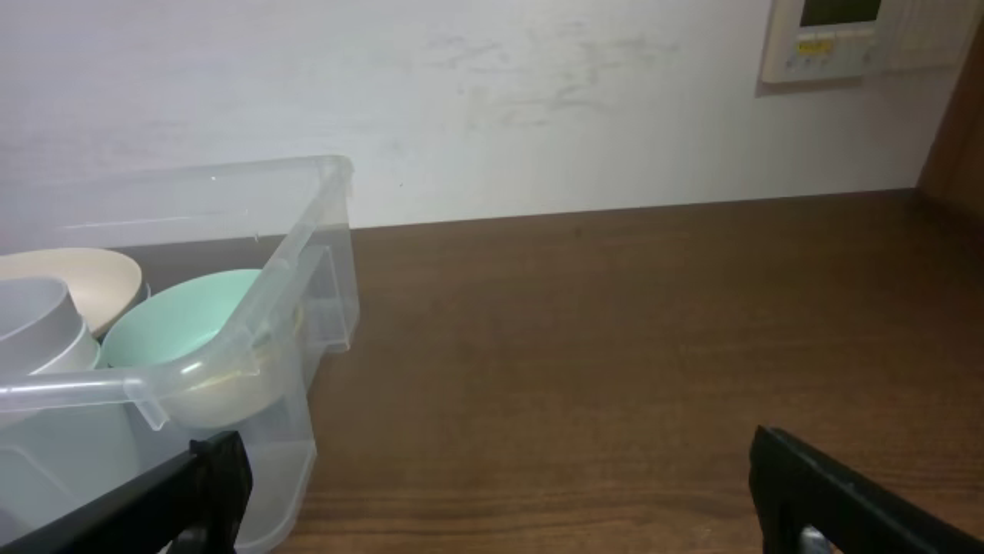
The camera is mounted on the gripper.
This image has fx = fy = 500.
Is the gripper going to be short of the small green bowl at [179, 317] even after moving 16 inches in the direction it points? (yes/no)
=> no
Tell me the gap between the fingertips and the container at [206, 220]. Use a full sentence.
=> Measured at the fingertips, my distance to the container at [206, 220] is 16 inches.
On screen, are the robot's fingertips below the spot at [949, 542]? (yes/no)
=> No.
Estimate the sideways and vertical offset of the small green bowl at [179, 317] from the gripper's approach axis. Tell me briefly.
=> Go 9 inches to the left and 4 inches down.
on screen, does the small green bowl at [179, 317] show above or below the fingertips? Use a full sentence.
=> The small green bowl at [179, 317] appears above the fingertips in the photo.
